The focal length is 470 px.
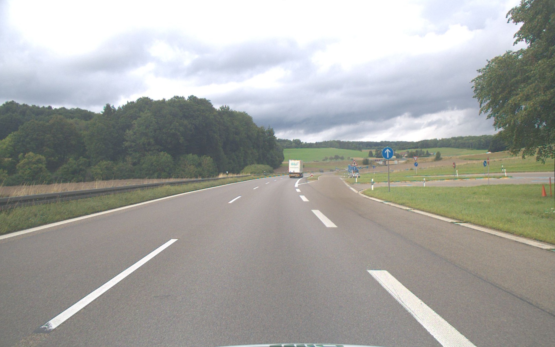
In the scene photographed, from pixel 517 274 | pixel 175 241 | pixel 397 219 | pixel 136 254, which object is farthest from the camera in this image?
pixel 397 219

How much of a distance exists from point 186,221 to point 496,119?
59.9 ft

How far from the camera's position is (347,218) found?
50.5ft

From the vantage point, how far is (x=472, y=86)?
23.5 m

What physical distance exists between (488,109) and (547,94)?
4.63 m

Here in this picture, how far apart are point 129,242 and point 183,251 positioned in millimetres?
1685

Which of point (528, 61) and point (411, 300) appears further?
point (528, 61)

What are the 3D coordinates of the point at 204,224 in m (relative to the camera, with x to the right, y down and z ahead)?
(-2.20, 1.45, 13.18)

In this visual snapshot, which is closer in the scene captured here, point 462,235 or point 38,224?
point 462,235

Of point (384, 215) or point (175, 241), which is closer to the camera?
point (175, 241)

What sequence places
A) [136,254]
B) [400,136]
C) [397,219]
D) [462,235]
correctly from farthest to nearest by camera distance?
1. [400,136]
2. [397,219]
3. [462,235]
4. [136,254]

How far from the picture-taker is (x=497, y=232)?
38.5 feet

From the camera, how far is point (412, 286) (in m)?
6.31

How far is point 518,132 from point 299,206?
12.7 meters

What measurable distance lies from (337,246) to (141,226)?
5.75 metres

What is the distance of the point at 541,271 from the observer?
7.22 m

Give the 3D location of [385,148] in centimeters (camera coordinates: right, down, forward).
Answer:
(662, -134, 3000)

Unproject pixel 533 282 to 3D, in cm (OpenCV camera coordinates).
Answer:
(355, 150, 659)

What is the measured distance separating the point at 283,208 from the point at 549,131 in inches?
504

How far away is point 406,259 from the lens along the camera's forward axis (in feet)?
27.1

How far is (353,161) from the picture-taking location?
7629cm

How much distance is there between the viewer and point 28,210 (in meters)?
12.5

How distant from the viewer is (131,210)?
17.6 metres
